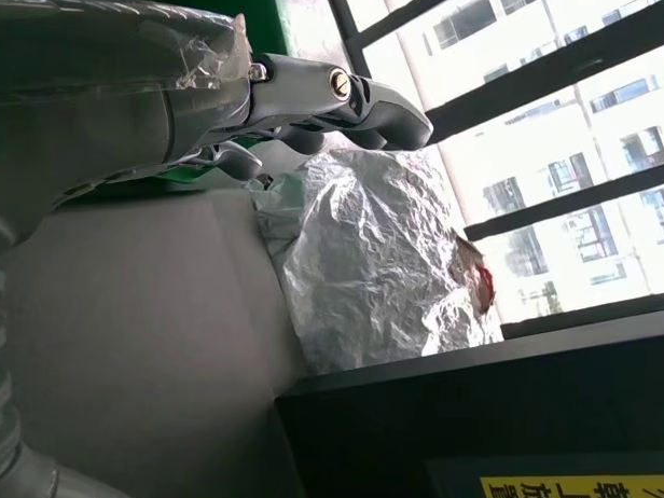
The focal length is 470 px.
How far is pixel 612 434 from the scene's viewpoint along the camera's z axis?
0.734 feet

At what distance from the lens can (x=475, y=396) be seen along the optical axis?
25.4cm

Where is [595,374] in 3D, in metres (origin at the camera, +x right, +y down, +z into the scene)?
(0.125, 0.060, 0.224)

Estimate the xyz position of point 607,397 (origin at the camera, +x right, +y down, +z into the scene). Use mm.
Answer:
(130, 70, 223)

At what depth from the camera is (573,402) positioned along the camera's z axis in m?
0.230

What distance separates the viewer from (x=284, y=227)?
0.381 meters

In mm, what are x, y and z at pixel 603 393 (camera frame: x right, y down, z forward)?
(128, 69, 223)

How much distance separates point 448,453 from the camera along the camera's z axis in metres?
0.266

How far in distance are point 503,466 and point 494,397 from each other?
38mm

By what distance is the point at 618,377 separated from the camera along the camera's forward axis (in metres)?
0.219

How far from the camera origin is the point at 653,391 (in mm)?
213

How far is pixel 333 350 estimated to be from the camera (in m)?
0.375

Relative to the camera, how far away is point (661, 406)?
8.37 inches
